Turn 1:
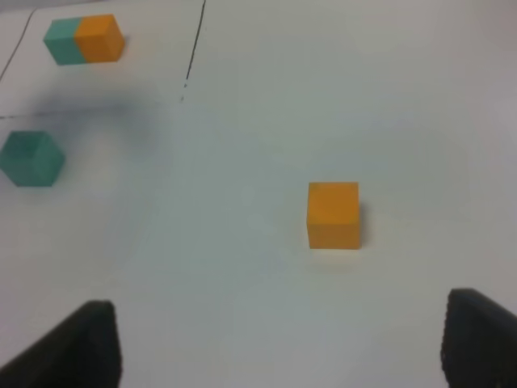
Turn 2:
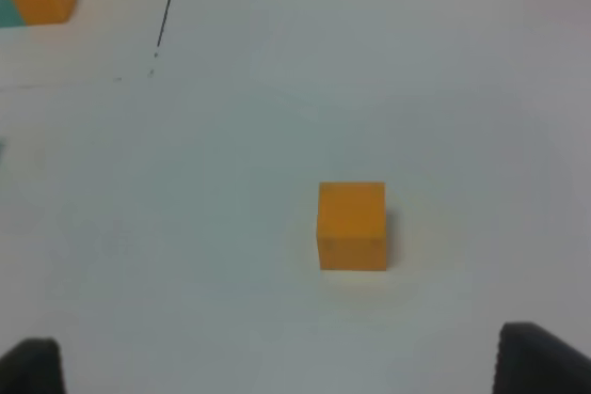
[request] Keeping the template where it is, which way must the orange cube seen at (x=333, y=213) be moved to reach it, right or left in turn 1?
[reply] left
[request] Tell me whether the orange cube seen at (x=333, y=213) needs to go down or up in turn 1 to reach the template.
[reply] up
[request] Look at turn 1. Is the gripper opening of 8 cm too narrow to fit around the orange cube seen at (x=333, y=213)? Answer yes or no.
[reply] no
